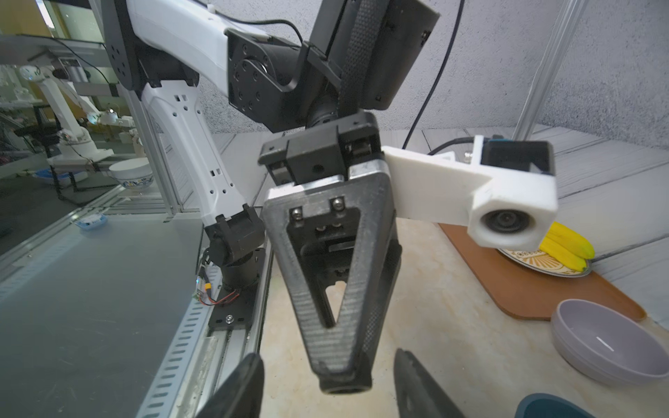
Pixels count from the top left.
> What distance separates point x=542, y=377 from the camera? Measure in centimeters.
Its depth is about 32.9 centimeters.
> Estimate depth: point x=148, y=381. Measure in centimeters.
Roughly 30.9 centimeters.
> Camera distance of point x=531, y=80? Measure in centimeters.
About 63.4 centimeters from the camera.
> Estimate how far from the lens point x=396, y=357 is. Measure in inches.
It's about 3.6 inches away.
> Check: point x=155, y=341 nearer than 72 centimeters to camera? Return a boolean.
true
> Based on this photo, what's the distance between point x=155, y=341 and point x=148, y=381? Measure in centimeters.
Looks like 5.7 centimeters.
